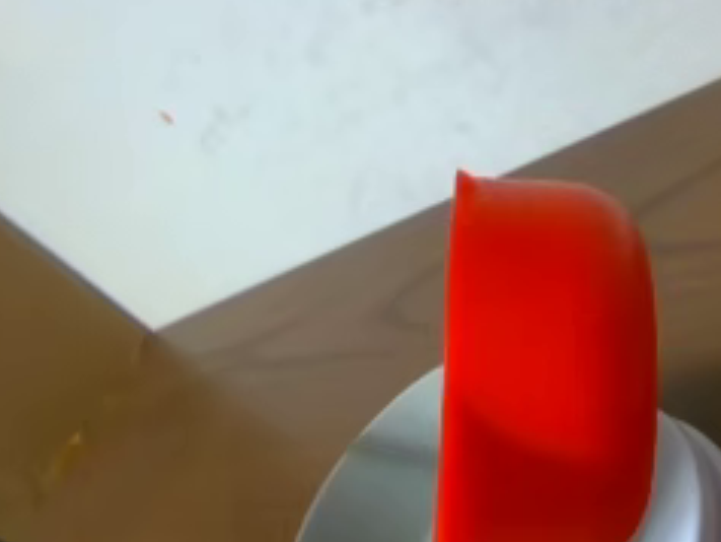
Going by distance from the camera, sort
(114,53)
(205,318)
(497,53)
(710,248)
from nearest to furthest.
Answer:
1. (710,248)
2. (497,53)
3. (114,53)
4. (205,318)

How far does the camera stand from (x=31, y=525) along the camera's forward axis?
942mm

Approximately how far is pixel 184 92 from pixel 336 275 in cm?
17.4

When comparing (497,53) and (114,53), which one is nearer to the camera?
(497,53)

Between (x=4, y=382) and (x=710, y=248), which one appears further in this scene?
(x=4, y=382)

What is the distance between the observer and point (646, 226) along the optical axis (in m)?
0.476

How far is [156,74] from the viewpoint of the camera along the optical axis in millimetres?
746

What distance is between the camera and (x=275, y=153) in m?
0.749

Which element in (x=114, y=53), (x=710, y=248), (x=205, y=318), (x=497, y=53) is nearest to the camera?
(x=710, y=248)

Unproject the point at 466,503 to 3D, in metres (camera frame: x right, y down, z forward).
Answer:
(0.011, 0.023, 0.095)

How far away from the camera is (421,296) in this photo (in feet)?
2.033

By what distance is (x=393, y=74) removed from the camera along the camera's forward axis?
631mm

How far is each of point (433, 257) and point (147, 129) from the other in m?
0.283

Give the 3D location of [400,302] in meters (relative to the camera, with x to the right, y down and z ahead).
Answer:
(0.027, 0.021, 0.637)

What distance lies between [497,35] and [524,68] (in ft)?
0.082

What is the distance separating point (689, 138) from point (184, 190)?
1.542 ft

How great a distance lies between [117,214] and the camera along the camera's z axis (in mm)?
936

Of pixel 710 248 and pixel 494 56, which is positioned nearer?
pixel 710 248

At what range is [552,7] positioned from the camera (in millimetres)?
537

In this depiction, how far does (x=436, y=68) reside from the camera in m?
0.609

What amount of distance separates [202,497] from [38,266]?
46.8cm

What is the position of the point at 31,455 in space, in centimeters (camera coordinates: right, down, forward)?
(-32.7, 18.6, 100.1)

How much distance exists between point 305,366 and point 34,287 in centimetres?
46.3
